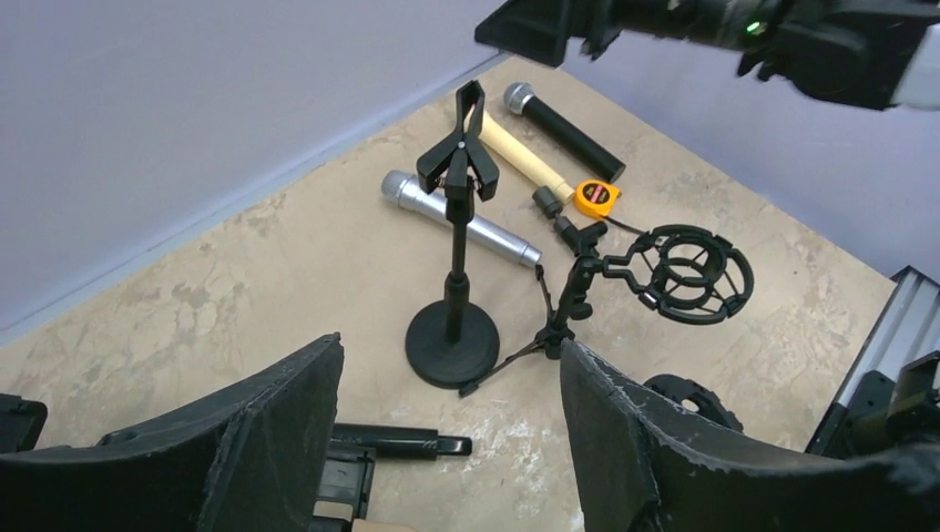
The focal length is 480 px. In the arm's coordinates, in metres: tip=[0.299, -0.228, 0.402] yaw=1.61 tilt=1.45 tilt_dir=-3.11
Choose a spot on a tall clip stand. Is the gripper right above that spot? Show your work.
Tall clip stand: pixel (451, 338)
Going straight down, the gripper lands at: (447, 520)
Gap right in the picture ≈ -0.001 m
Gap up in the picture ≈ 0.179 m
Picture right, in the arm's axes = (cos(yaw), sin(yaw)) = (cos(1.61), sin(1.61)) = (-0.039, 0.999)
Picture up, in the arm's axes = (-sin(yaw), cos(yaw)) = (-0.999, -0.039)
Move = gap right * picture right + gap up * picture up = -0.001 * (-0.039, 0.999) + 0.179 * (-0.999, -0.039) = (-0.179, -0.008) m
Target = tip + move = (0.299, -0.228) + (-0.179, -0.008) = (0.120, -0.236) m
Length of the move = sqrt((-0.179)^2 + (-0.008)^2) = 0.179 m
Lined up (within 0.02 m)? 0.179 >= 0.02, so no
